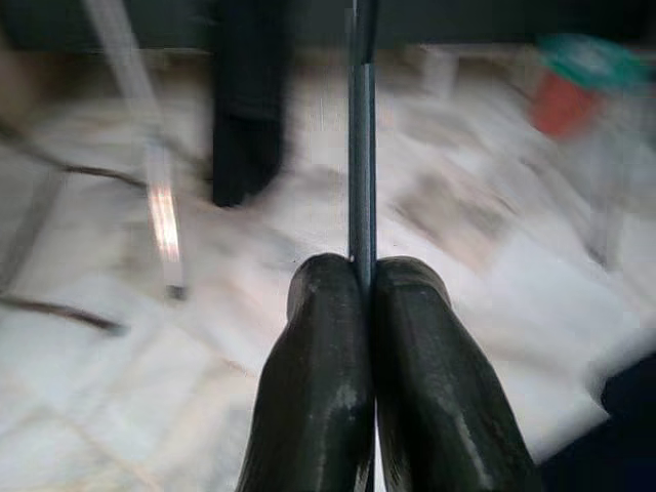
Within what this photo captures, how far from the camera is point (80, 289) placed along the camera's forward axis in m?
0.919

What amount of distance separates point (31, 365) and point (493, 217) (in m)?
1.159

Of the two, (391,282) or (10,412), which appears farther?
(10,412)

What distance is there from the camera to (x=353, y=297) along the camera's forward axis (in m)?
0.074

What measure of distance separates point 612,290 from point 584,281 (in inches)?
2.54

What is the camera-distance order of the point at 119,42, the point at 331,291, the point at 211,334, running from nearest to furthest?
the point at 331,291, the point at 119,42, the point at 211,334

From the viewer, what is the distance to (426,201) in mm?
1191

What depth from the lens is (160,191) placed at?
0.853 m

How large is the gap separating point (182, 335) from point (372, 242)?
864mm

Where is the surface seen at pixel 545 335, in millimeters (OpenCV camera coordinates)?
(470, 201, 906)

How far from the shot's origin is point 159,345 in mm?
852

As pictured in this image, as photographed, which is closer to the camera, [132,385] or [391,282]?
[391,282]

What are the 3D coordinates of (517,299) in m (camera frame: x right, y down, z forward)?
(0.431, 0.129, 0.962)

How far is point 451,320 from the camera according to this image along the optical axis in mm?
69

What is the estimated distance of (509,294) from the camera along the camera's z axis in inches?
38.28

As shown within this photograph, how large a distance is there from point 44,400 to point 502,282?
101.3cm

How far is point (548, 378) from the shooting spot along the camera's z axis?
846 millimetres

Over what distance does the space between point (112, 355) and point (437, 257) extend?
0.769 m

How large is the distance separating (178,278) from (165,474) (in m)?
0.378

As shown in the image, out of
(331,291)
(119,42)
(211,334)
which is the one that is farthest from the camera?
(211,334)

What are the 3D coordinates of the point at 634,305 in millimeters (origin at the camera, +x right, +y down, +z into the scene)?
(717, 145, 973)

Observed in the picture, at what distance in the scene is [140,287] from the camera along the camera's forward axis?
932mm
